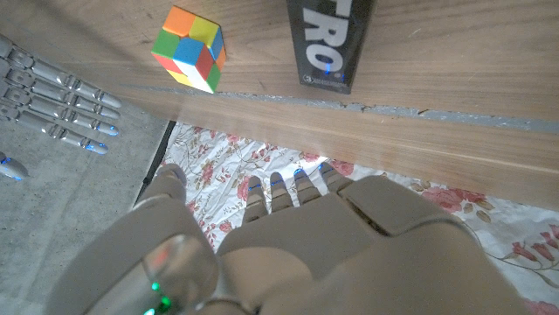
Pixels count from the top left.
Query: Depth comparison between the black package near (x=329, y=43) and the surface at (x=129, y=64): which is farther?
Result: surface at (x=129, y=64)
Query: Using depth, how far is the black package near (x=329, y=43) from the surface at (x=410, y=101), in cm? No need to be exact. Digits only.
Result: 14
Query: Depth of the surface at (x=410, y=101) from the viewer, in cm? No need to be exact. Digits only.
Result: 20
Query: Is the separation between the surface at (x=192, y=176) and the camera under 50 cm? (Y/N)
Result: N
